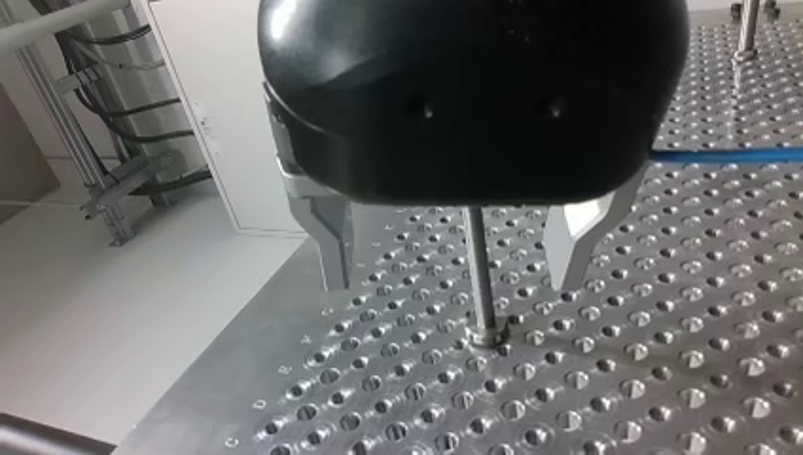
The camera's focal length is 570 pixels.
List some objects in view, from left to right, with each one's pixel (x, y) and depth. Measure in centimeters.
metal post: [67, 126], 175.9 cm
metal frame: [107, 192], 182.6 cm
white cabinet: [209, 48], 145.9 cm
metal post: [487, 332], 24.8 cm
metal post: [747, 44], 47.3 cm

